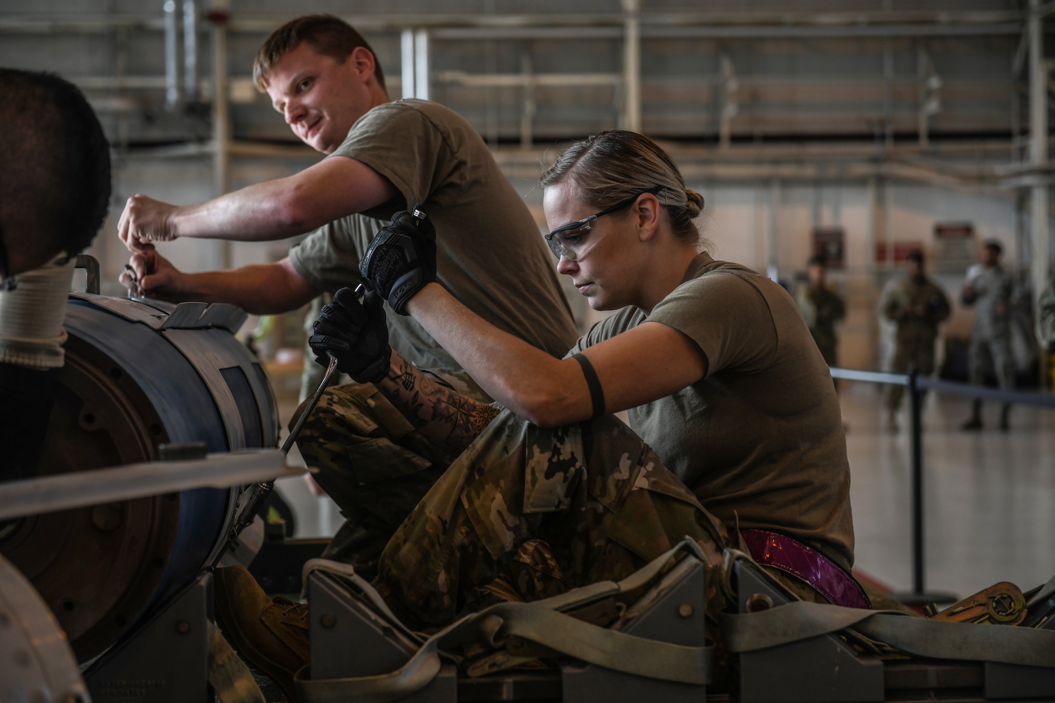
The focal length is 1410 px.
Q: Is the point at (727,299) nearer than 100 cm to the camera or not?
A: no
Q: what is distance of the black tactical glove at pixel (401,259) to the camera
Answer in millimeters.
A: 1759 mm
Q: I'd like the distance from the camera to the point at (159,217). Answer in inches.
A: 83.0 in
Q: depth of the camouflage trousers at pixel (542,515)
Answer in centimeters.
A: 170.1 cm
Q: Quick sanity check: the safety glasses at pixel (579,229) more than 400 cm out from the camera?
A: no
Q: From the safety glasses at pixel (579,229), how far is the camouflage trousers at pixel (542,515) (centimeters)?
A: 38.4 cm
